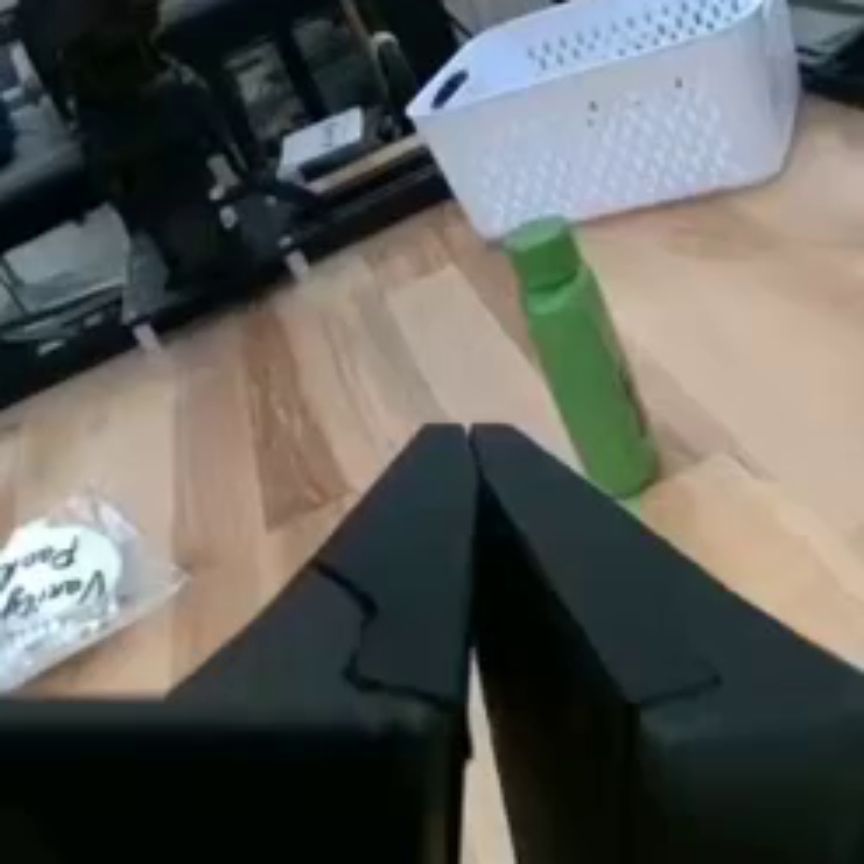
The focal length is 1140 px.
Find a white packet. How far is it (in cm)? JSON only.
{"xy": [75, 578], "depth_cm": 45.3}
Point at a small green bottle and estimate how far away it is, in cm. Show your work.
Location: (575, 334)
Edge pixels: (531, 221), (633, 493)
Span in the image = √((633 - 531)² + (493 - 221)²) = 290 px
Actual span ≈ 10.1 cm
Depth = focal length × actual span / span in the image = 1140 × 10.1 / 290 = 39.7 cm
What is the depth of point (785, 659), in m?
0.063
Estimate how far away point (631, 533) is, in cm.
8.1
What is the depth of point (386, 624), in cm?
6.6
